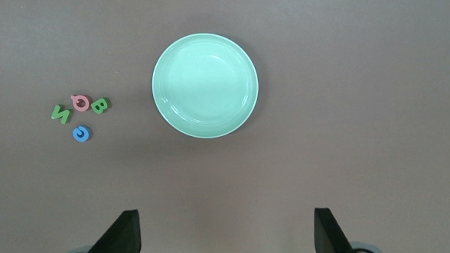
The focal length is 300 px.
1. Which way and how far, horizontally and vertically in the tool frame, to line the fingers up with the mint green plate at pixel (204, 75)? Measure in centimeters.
To center the mint green plate at pixel (204, 75) on the tool axis, the gripper moves 6.6cm to the left and 7.2cm up.
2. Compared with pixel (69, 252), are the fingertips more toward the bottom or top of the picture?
The fingertips are nearer the top of the picture than pixel (69, 252).
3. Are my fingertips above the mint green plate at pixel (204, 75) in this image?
No.
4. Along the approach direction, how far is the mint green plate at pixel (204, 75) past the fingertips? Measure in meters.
The remaining forward travel before the fingers are even with the mint green plate at pixel (204, 75) is 0.417m.
